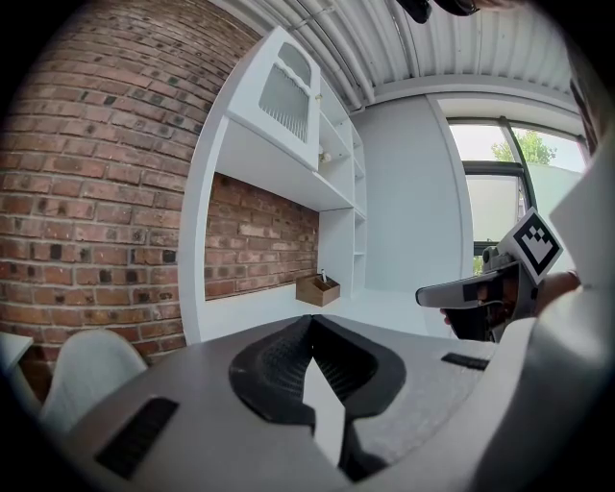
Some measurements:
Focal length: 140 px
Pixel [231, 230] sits 52.8 centimeters from the camera.
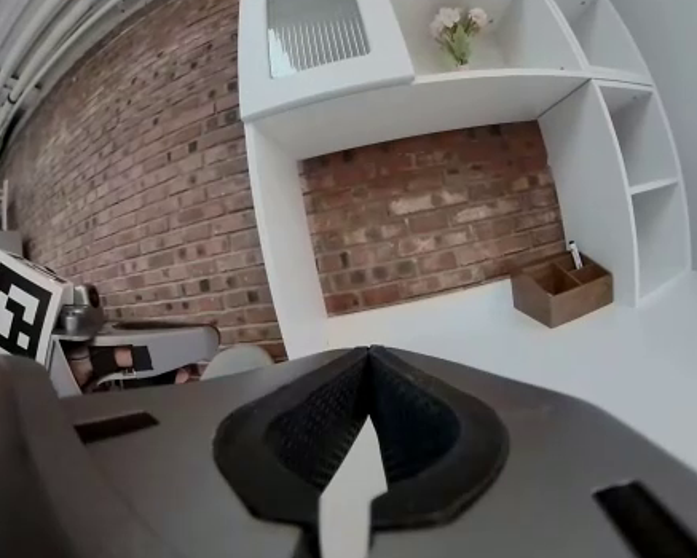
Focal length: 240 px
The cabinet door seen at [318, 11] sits 28.0 centimeters from the camera.
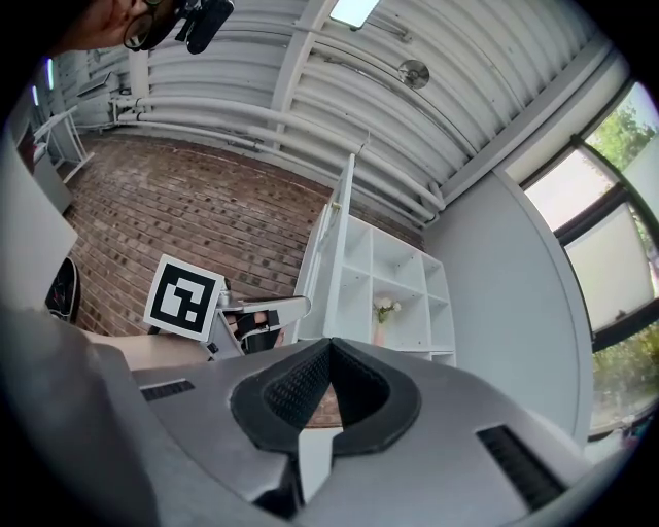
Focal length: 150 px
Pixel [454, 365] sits 70.6 centimeters from the camera.
